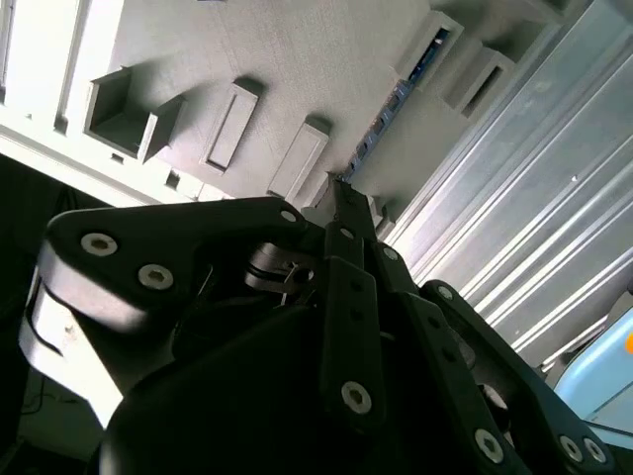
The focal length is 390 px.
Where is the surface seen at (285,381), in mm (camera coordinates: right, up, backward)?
(-5, -27, -71)

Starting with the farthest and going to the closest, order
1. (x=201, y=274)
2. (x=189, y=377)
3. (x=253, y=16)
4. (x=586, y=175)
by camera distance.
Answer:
(x=586, y=175) > (x=253, y=16) > (x=201, y=274) > (x=189, y=377)

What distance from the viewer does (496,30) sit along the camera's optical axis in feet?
0.71

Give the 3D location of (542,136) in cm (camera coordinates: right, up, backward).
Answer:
(14.6, 6.3, -24.9)

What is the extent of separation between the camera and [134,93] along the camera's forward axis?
0.24 metres

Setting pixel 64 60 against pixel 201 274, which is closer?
pixel 201 274

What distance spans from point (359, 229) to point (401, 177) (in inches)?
5.33

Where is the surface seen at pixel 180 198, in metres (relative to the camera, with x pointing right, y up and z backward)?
(-0.094, 0.025, -0.272)

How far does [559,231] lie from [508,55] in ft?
0.44

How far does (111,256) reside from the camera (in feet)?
0.24

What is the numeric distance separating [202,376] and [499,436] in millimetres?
55

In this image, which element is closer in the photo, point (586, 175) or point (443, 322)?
point (443, 322)

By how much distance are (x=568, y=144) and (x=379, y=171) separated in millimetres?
123

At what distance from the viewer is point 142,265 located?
76 mm

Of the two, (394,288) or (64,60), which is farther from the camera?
(64,60)

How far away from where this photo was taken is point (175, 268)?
0.08 metres

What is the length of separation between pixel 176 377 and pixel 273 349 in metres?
0.02

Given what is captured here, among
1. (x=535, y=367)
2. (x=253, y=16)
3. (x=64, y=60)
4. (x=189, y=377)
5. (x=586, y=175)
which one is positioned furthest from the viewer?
(x=535, y=367)

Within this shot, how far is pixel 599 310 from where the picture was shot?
12.60 inches

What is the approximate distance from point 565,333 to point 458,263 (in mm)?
127

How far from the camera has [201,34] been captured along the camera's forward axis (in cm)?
22.2

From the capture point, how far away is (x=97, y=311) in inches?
2.80

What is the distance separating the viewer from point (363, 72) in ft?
0.75
